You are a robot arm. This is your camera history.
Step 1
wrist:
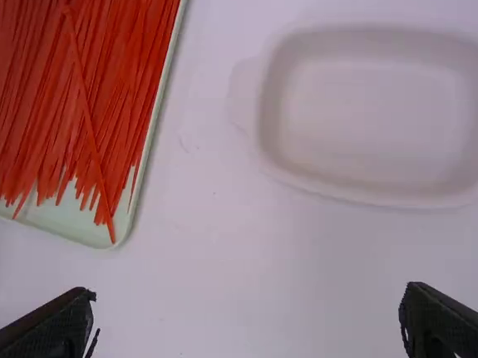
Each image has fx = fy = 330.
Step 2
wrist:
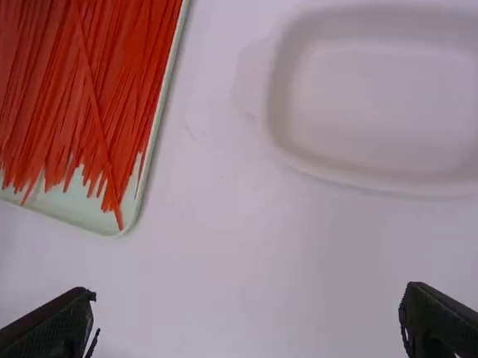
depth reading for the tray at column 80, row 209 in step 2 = 36.2 cm
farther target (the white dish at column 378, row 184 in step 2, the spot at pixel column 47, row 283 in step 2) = the spot at pixel column 47, row 283 in step 2
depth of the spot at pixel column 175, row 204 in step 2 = 33.0 cm
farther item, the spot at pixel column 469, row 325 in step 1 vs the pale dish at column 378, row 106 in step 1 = the pale dish at column 378, row 106 in step 1
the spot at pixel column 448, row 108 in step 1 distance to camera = 26.8 cm
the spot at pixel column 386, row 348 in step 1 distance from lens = 26.7 cm
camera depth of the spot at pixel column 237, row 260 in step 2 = 30.8 cm
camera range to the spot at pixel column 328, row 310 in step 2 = 28.2 cm
